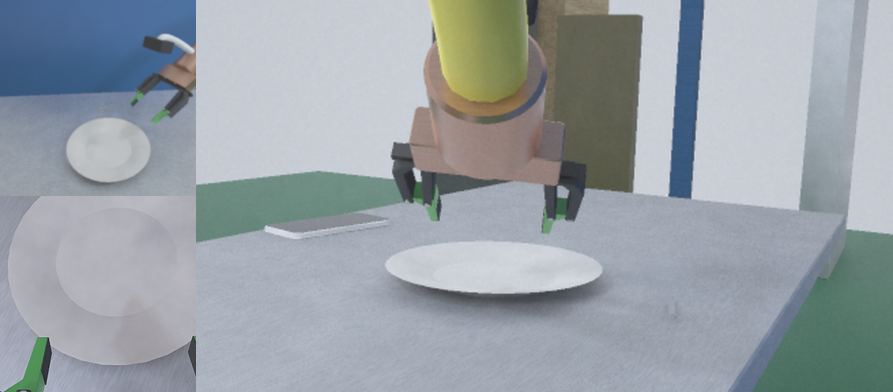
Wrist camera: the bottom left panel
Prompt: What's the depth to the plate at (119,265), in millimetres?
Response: 254 mm

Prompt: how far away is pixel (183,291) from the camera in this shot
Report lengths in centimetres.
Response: 23.3 cm

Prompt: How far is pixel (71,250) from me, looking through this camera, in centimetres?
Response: 26.4 cm

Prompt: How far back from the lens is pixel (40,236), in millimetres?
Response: 265 mm

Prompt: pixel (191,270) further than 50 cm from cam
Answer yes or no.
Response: no

